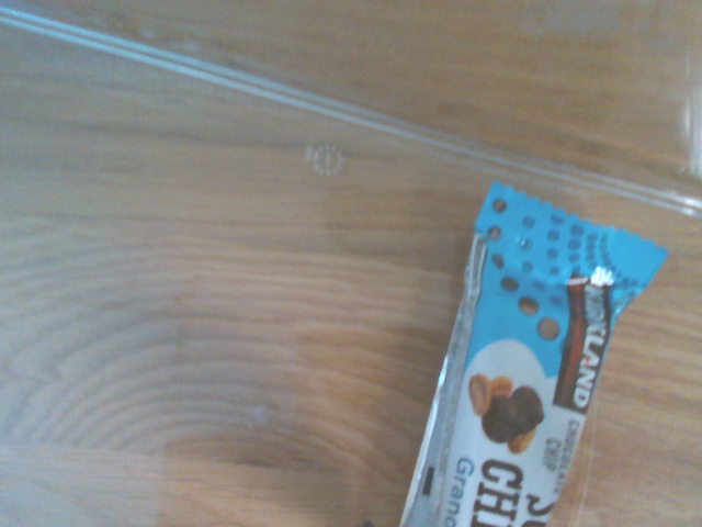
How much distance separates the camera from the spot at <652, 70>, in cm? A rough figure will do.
~18 cm
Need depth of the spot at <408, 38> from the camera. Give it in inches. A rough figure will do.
~7 in
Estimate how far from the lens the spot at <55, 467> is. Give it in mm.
~164 mm
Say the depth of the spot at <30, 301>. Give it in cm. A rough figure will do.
~17 cm
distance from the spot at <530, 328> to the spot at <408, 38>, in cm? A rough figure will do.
~8 cm
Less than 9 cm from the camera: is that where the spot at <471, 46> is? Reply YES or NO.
NO
